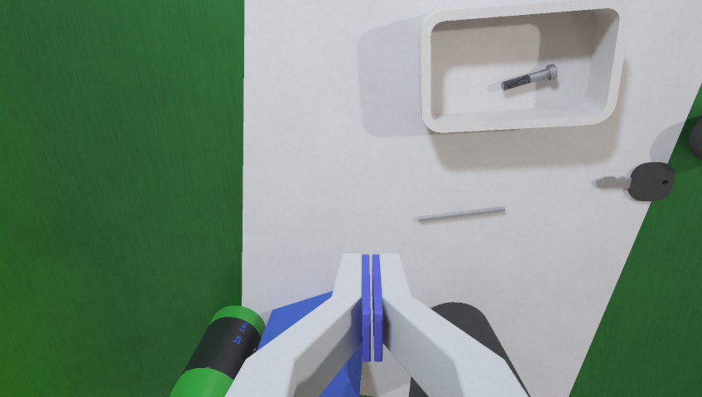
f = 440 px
What's the depth of the key at x=644, y=181 in this frame in centimeters? Just the number.
29.8

In terms of depth, which comes first from the camera: the surface at x=45, y=160 or the tray at x=517, y=53?
tray at x=517, y=53

Which is nearer to us in this shot, the bolt at x=531, y=78 or the bottle at x=221, y=353?
bolt

How far away does the surface at x=28, y=153 sit from the point where this was shot in centimeters? Just the number.
32.9

